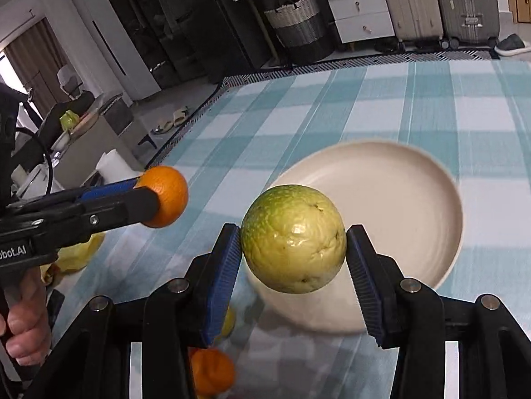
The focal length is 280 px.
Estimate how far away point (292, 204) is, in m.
0.11
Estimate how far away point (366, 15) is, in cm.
142.8
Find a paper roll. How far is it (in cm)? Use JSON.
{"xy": [112, 167], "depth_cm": 58.9}
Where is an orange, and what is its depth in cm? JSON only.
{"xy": [165, 181], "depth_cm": 14.8}
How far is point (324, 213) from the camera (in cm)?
10.7
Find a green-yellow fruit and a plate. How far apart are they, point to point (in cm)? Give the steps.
Green-yellow fruit: at (293, 232), depth ≈ 10.2 cm
Plate: at (389, 187), depth ≈ 26.3 cm
Offset in the image plane ≈ 9.5 cm
Depth offset = 26.3 - 10.2 = 16.1 cm
Total distance = sqrt(offset in the image plane^2 + depth offset^2) = sqrt(9.5^2 + 16.1^2) = 18.7 cm
